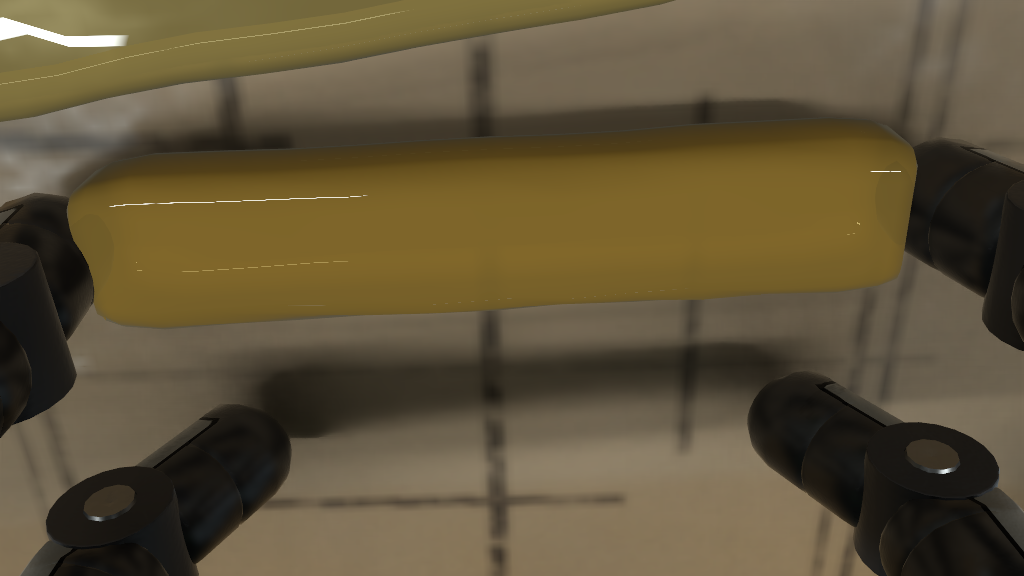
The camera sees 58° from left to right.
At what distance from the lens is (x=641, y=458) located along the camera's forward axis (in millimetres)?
161

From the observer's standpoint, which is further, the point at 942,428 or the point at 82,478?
the point at 82,478

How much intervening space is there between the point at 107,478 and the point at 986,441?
0.142 m

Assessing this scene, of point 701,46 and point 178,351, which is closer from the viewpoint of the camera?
point 701,46

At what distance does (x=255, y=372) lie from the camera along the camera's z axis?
5.96 inches

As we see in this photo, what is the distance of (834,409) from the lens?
0.435 ft

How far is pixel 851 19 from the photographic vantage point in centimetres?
12.7

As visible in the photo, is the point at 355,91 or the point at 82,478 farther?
the point at 82,478

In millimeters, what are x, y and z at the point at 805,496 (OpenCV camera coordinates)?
(53, 37, 166)

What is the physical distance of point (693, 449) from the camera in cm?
16.0

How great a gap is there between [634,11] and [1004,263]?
0.056 metres

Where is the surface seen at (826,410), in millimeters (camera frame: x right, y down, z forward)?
(45, 18, 133)

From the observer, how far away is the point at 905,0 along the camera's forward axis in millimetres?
126

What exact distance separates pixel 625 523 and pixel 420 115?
0.083m

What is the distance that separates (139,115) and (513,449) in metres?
0.080

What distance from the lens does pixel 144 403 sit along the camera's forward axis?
154mm

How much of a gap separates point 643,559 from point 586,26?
3.88 inches

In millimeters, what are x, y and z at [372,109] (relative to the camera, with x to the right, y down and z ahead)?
(-20, -25, 131)

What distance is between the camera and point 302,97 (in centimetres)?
13.0

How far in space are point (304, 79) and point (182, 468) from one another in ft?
0.187

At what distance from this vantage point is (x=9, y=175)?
0.135 metres
